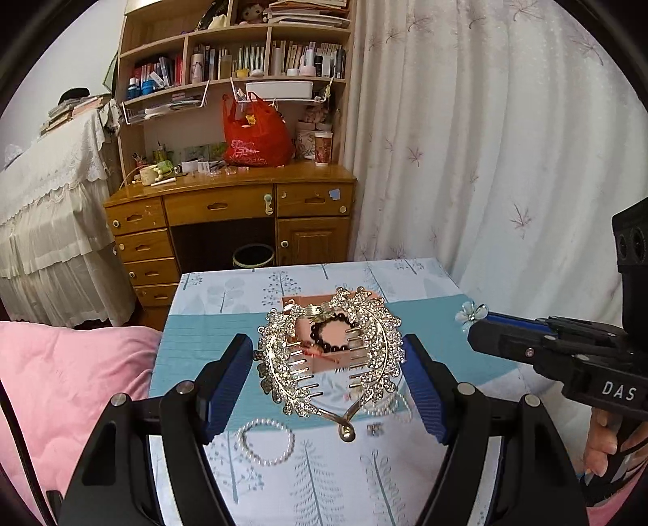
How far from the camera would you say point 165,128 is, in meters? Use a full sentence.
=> From the viewpoint of this photo, point 165,128 is 1.06 meters away.
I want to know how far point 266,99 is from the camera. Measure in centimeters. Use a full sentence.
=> Along the camera's viewing axis, point 266,99 is 90 centimeters out.
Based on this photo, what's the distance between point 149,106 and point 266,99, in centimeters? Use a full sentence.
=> The vector from point 149,106 to point 266,99 has a length of 62 centimeters.
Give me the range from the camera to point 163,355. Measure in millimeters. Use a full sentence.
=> Looking through the camera, point 163,355 is about 358 millimeters away.
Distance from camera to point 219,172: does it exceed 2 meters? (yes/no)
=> no
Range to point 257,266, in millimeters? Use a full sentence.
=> The z-distance from the camera to point 257,266 is 1288 millimeters.
